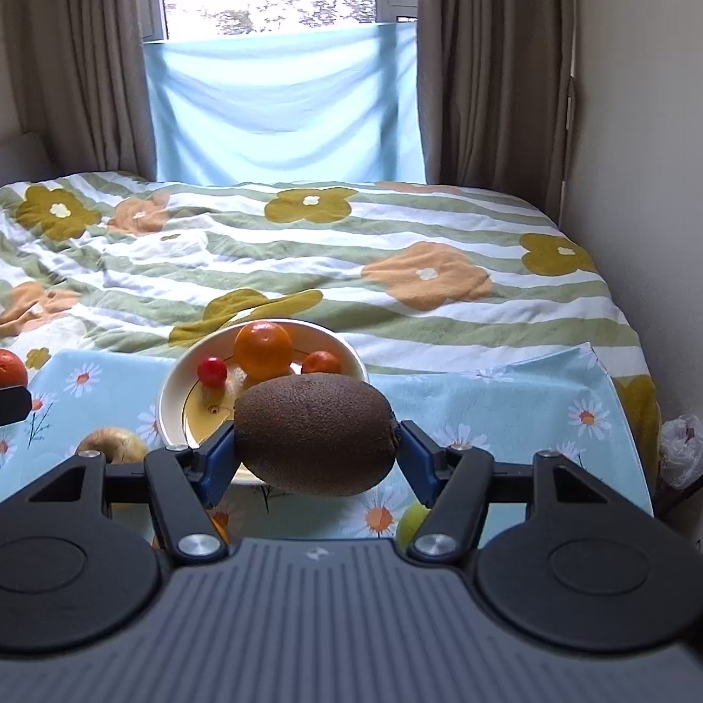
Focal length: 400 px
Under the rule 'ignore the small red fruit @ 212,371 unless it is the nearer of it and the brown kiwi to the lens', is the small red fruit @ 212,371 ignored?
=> Yes.
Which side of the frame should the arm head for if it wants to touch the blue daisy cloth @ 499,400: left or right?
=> Right.
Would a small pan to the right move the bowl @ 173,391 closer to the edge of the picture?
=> Yes.
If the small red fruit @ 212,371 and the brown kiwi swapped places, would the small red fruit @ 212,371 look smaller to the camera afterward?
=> No.
